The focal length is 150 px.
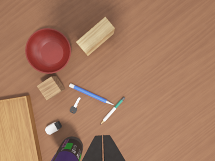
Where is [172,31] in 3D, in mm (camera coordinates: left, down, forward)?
(-180, -135, 409)

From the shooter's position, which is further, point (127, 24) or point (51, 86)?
point (127, 24)

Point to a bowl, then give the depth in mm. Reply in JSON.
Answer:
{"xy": [48, 50], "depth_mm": 398}

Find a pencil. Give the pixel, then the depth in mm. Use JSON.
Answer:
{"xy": [113, 109], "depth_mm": 406}

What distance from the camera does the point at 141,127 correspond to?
0.417 metres

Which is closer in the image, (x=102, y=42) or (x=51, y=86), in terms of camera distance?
(x=51, y=86)

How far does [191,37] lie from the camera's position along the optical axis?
16.20 inches

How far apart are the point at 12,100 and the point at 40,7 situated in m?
0.265

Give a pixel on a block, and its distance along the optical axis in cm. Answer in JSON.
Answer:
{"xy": [51, 87], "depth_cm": 36.3}

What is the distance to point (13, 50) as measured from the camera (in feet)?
1.309

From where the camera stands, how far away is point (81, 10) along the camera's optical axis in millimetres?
400

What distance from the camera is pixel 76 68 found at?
15.98 inches

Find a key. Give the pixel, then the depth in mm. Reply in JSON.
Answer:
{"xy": [74, 107], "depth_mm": 407}

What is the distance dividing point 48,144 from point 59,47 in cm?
27.0

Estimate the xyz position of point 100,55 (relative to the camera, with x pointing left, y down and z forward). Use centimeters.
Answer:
(1.9, -7.0, 40.6)

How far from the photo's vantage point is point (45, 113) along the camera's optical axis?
408 millimetres

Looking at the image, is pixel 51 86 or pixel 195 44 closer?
pixel 51 86

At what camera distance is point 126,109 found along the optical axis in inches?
16.30

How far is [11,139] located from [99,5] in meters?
0.440

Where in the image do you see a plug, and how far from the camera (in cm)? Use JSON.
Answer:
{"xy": [53, 127], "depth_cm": 39.3}

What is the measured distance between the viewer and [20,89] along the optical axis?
0.404 metres

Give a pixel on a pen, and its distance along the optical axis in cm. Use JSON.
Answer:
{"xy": [89, 93], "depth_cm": 40.0}

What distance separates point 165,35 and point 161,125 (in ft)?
0.825
